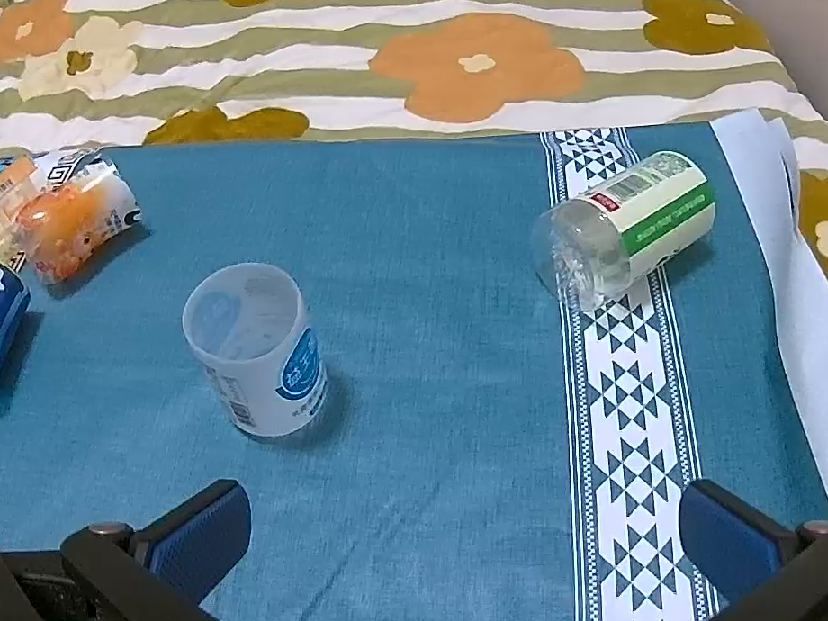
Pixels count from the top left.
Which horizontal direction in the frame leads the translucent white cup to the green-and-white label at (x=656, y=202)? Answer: Right.
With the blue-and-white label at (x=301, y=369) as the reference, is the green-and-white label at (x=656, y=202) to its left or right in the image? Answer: Right.
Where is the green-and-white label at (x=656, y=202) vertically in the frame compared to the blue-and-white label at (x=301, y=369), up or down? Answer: Up.
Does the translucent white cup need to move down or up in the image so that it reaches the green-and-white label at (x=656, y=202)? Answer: Up.
